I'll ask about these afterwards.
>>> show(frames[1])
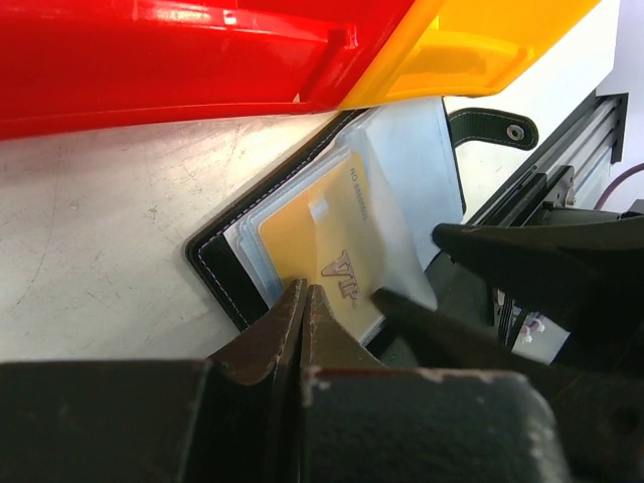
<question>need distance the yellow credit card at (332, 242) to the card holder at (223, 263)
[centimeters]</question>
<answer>4.5</answer>
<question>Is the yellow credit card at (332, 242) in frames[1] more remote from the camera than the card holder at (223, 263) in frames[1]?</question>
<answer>Yes</answer>
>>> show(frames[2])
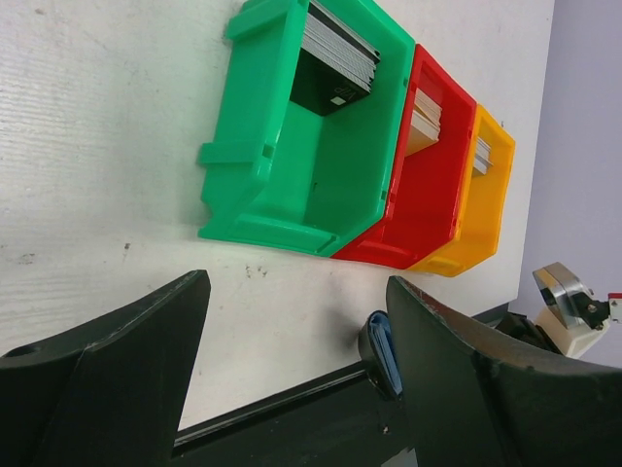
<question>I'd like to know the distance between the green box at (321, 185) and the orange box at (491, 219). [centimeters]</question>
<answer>24.9</answer>
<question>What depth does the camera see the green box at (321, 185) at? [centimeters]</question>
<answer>33.1</answer>
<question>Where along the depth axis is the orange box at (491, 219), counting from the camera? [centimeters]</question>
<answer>46.2</answer>
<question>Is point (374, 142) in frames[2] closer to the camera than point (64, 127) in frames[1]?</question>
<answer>No</answer>
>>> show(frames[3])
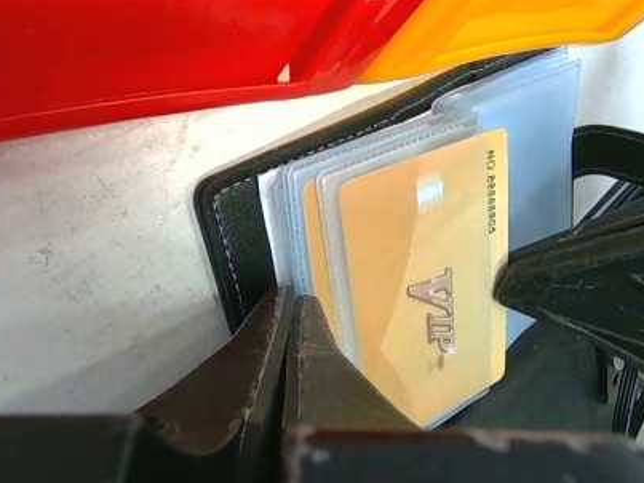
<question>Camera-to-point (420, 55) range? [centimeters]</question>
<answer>11.5</answer>
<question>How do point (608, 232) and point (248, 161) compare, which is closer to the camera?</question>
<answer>point (248, 161)</answer>
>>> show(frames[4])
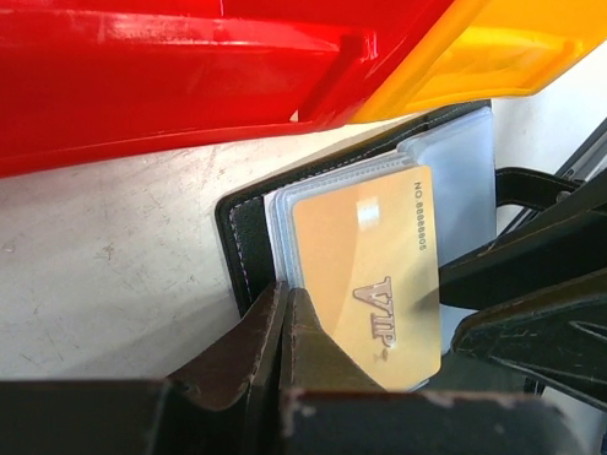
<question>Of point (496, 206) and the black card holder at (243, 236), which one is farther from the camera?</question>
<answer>point (496, 206)</answer>
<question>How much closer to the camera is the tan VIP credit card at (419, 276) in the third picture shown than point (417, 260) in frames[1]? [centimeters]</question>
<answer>2.7</answer>
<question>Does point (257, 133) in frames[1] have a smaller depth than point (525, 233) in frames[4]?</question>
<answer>Yes</answer>
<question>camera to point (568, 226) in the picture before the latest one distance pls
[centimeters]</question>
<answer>23.6</answer>
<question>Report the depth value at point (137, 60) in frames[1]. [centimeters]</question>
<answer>7.0</answer>
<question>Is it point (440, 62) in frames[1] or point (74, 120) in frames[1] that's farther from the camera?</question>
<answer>point (440, 62) in frames[1]</answer>
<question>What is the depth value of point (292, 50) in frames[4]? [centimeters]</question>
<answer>8.4</answer>
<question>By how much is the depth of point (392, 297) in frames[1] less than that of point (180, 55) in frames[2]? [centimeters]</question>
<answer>7.3</answer>
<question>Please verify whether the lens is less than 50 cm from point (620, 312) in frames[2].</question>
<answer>Yes</answer>
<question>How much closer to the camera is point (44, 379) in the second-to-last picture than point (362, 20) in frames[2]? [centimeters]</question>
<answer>14.8</answer>
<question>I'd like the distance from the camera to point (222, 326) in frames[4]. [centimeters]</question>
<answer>14.1</answer>
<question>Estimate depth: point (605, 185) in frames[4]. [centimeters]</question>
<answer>17.2</answer>
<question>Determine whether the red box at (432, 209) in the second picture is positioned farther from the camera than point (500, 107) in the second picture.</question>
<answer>No</answer>
